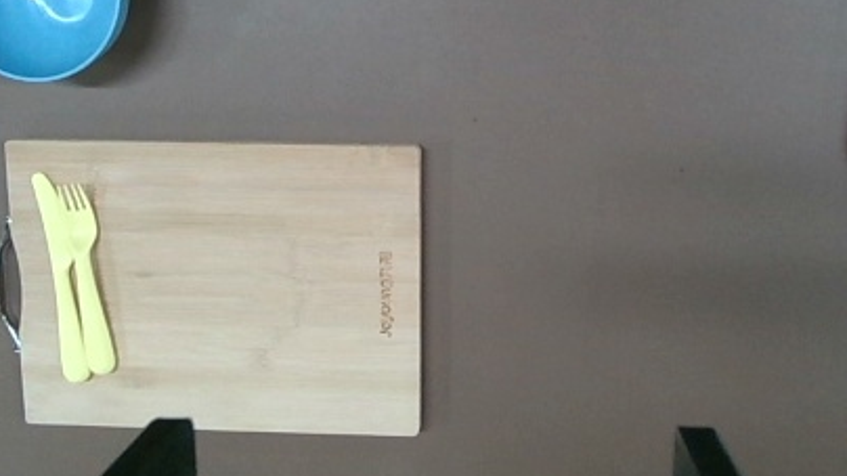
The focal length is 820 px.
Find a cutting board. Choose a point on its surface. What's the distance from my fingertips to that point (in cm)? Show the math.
Where the fingertips would meet: pixel (435, 471), depth: about 16.4 cm
Cutting board: pixel (258, 265), depth: about 64.6 cm
Ahead = object depth - fingertip depth = 64.6 - 16.4 = 48.2 cm
Right of the fingertips: about -17.1 cm
Down from the fingertips: about 1.8 cm
Total distance = sqrt(ahead^2 + right^2 + down^2) = sqrt(48.2^2 + (-17.1)^2 + 1.8^2) = 51.2 cm
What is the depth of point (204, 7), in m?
0.63
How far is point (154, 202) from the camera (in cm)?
64.0
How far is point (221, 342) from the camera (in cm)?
65.7
